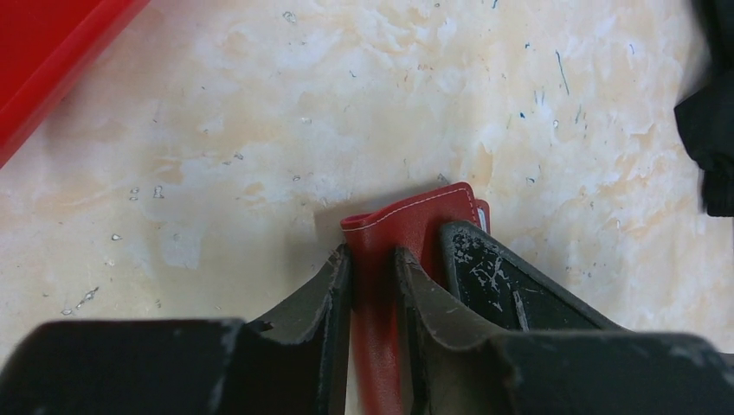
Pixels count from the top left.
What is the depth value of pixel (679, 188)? 26.4 centimetres.
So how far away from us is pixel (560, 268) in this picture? 21.4 centimetres.
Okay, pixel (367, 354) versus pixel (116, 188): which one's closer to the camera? Pixel (116, 188).
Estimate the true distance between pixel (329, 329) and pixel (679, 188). 29.1 centimetres.
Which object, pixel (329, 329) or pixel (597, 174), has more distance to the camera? Pixel (597, 174).
